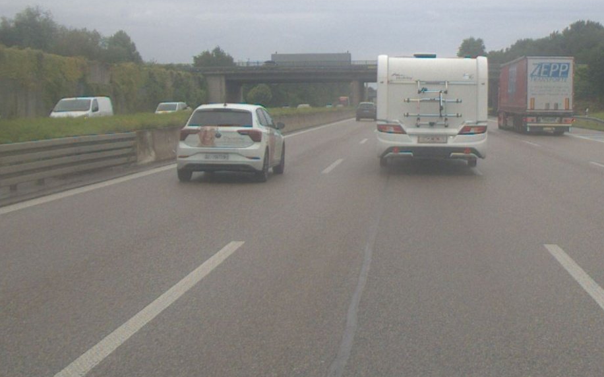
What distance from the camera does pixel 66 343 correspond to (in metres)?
7.10

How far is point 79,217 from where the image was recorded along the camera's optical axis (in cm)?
1471

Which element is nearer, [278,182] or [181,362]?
[181,362]

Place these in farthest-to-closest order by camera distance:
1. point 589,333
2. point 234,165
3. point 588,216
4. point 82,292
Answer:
point 234,165 > point 588,216 > point 82,292 > point 589,333

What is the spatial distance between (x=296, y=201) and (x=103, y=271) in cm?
726

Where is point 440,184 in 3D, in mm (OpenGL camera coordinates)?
(2685, 70, -20602)

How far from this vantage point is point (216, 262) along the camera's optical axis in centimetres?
1054

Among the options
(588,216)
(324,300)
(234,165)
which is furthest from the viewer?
(234,165)

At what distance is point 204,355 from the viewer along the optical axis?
6.76m

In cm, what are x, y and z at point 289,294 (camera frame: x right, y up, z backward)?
(-10, -82, -883)

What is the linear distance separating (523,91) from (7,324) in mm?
51206

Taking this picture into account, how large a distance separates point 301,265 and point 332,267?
0.40 m

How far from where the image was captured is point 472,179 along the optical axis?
71.8ft

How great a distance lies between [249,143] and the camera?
19001 millimetres

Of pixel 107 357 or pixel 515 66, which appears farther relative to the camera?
pixel 515 66

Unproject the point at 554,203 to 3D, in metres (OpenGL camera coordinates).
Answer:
(3.99, -0.24, -16.57)

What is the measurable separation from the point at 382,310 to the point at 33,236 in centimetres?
578

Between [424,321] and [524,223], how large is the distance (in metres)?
6.51

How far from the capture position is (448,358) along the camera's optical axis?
6.48m

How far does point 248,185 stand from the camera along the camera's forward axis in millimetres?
19221

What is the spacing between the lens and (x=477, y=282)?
9.34 metres

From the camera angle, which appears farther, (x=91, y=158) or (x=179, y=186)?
(x=91, y=158)

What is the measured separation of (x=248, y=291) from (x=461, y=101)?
13492mm
